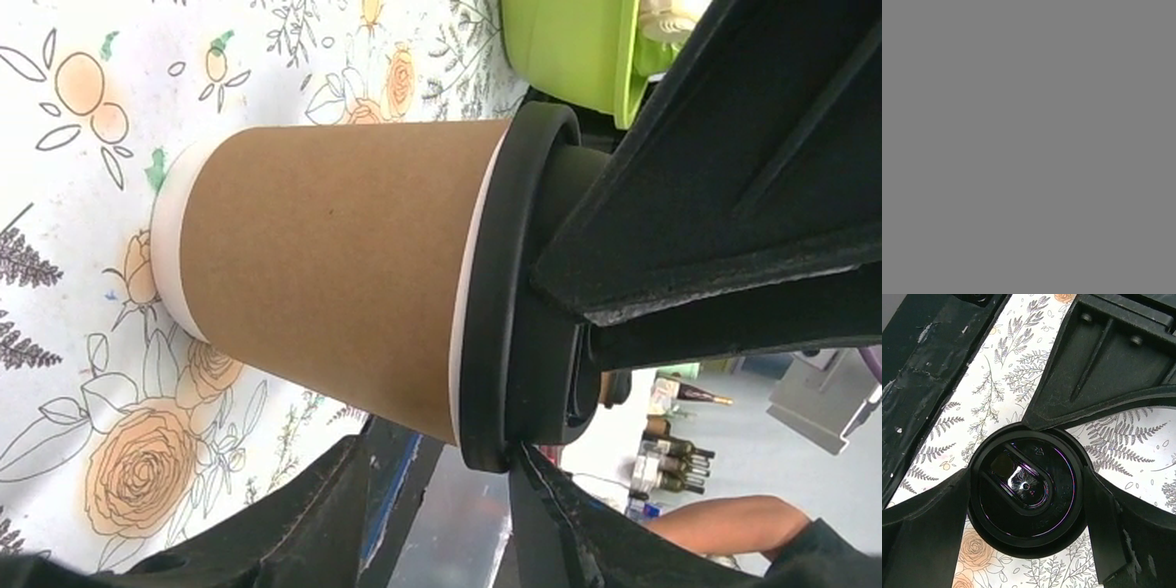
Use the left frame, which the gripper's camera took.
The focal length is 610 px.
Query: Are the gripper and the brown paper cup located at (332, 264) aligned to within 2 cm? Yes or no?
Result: No.
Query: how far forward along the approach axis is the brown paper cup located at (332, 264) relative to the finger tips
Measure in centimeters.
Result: 2.1 cm.
